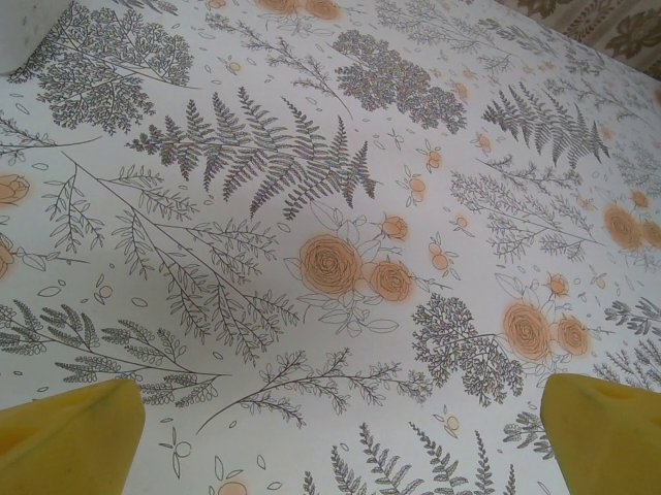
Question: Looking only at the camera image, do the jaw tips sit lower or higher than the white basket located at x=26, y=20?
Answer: In the camera image, the jaw tips appear lower than the white basket located at x=26, y=20.

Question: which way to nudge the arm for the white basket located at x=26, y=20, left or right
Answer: In the photo, the white basket located at x=26, y=20 is found to the left of the gripper.

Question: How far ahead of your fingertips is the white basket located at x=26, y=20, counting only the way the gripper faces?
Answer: To be level with the white basket located at x=26, y=20, the gripper must still advance 167 millimeters.

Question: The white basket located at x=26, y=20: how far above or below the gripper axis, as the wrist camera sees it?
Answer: In end-effector coordinates, the vertical delta from the gripper's pointing axis to the white basket located at x=26, y=20 is 88 millimeters up.

